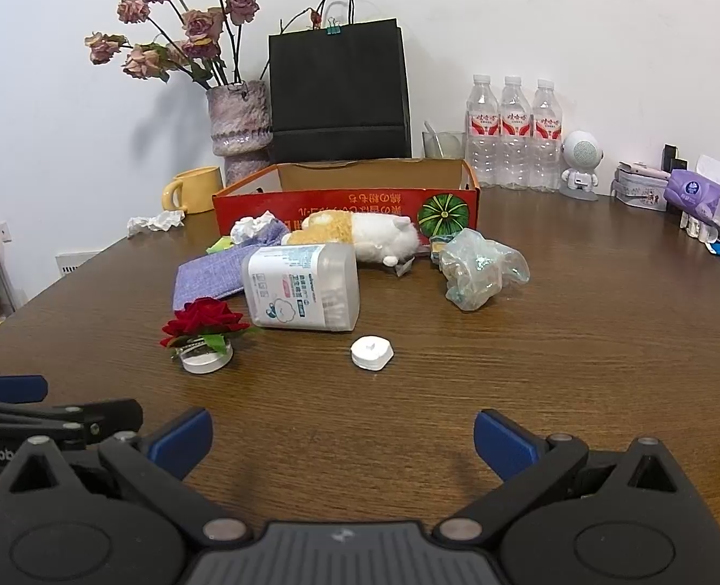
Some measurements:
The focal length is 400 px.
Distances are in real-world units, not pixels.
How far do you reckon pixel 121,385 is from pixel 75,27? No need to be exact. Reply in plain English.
I get 119 cm.
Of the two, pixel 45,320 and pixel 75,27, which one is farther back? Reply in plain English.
I think pixel 75,27.
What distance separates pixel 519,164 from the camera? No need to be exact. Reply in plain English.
That's 72 cm.
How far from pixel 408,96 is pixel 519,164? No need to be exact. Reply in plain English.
I get 26 cm.
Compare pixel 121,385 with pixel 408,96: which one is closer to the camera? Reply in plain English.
I'd say pixel 121,385.
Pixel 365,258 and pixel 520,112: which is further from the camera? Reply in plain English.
The farther one is pixel 520,112.
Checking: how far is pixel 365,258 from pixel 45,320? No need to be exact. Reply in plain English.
Somewhere around 40 cm.
